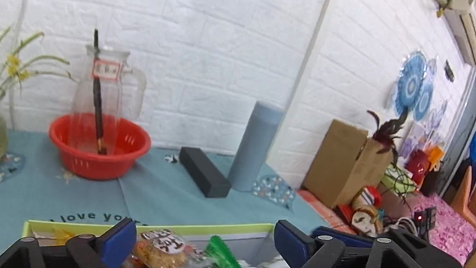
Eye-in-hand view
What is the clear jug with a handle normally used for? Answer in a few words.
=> holding and pouring drinks
Is the black case at x=205, y=176's width under 100 millimeters? Write 1 for yes and 0 for no.
=> 1
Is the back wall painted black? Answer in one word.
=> no
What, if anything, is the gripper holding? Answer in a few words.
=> nothing
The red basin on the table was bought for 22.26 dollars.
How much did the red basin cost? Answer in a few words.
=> 22.26 dollars
